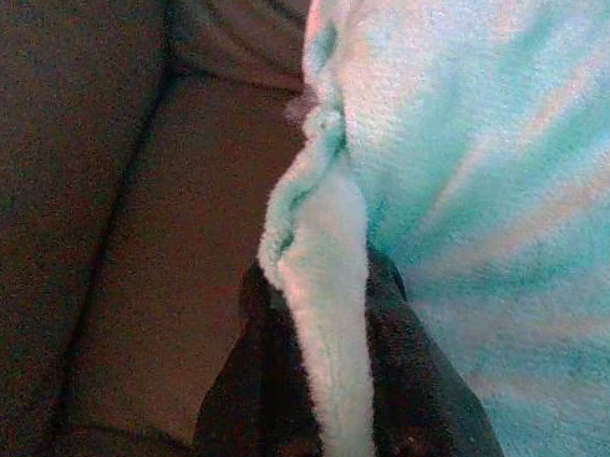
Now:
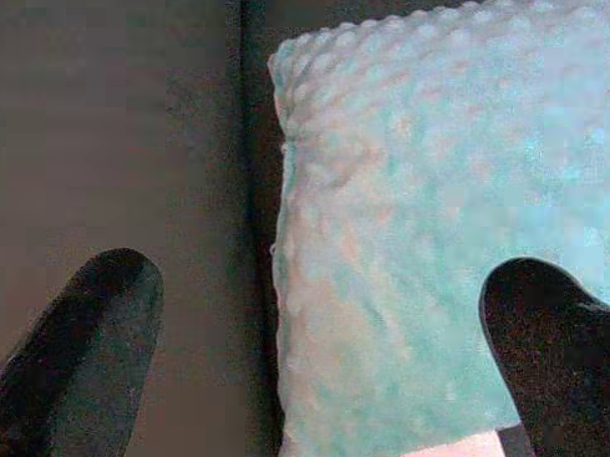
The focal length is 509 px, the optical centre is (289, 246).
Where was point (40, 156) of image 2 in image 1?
out of view
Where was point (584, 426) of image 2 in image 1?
on the gripper
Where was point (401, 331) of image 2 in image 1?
out of view
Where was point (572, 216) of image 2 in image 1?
out of view
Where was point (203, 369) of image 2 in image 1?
out of view
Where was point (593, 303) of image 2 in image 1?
on the gripper
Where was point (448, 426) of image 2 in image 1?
out of view
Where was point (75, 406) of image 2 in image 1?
on the gripper
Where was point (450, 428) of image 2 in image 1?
out of view
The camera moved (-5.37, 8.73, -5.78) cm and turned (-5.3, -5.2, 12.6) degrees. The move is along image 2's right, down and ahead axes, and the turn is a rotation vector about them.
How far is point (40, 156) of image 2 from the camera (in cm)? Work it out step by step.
Same point in image 1: out of view, so can't triangulate
Depth ≈ 22.5 cm
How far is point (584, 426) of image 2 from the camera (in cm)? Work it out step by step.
Same point in image 1: it moves with the camera, so can't triangulate
Depth ≈ 7.2 cm
